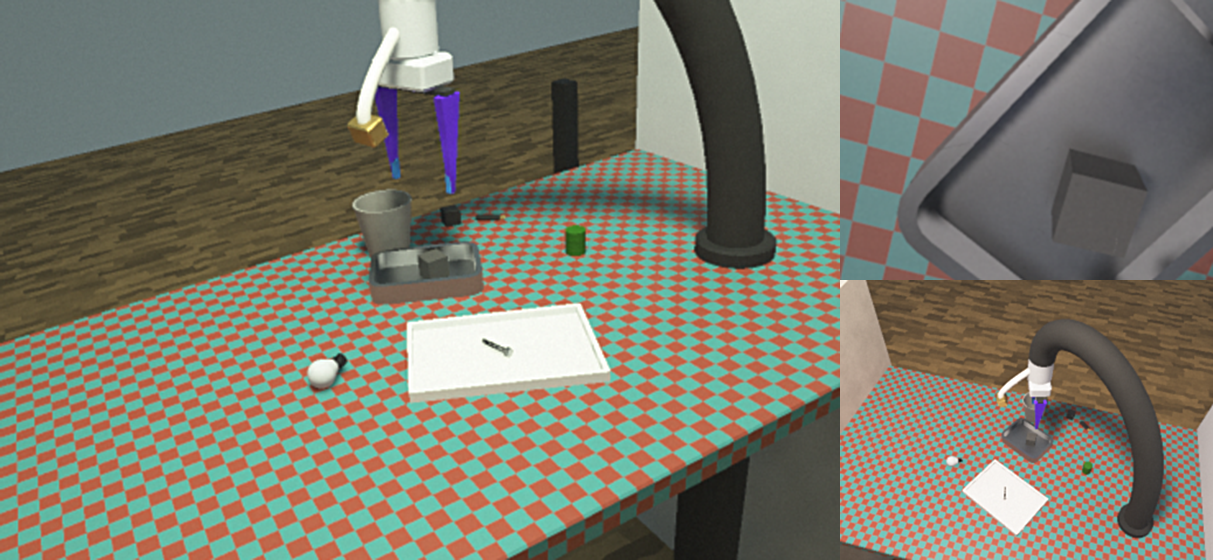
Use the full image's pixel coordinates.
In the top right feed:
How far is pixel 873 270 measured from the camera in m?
0.23

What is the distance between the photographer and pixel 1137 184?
18.7 cm

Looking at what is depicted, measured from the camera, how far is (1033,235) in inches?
8.65

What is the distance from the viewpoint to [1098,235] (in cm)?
18.9

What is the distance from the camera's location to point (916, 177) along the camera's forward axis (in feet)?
0.62

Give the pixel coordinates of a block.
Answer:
(1096, 203)

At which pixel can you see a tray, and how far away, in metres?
(1119,111), 0.203 metres

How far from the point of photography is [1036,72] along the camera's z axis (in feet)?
0.58
